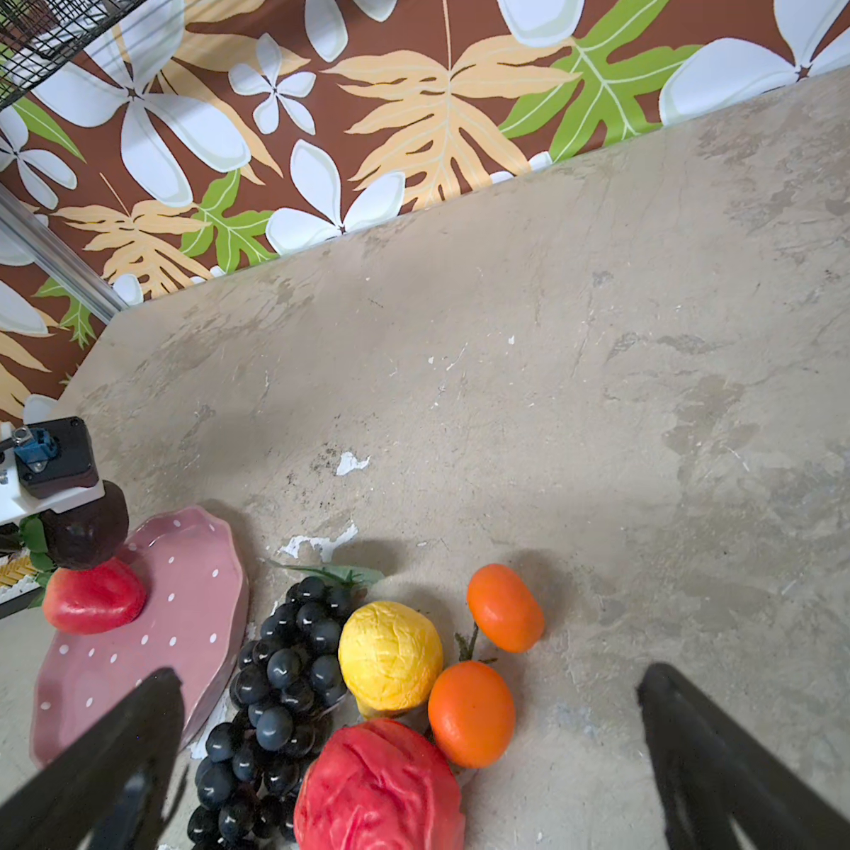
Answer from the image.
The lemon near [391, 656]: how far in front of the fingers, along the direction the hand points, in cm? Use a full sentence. The forward offset of the lemon near [391, 656] from the gripper's fingertips along the gripper's axis is 10.6 cm.
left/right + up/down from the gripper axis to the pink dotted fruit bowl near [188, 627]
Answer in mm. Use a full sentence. Aligning the claw with the pink dotted fruit bowl near [188, 627] in the end effector's frame takes 165 mm left and 200 mm down.
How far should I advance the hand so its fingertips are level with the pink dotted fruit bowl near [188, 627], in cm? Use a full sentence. The remaining forward travel before the fingers are even with the pink dotted fruit bowl near [188, 627] is 19.4 cm.
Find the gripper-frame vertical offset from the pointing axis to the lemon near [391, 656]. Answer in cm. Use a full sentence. The up/down offset of the lemon near [391, 656] from the tool axis, in the gripper's own frame, is 12.0 cm down.
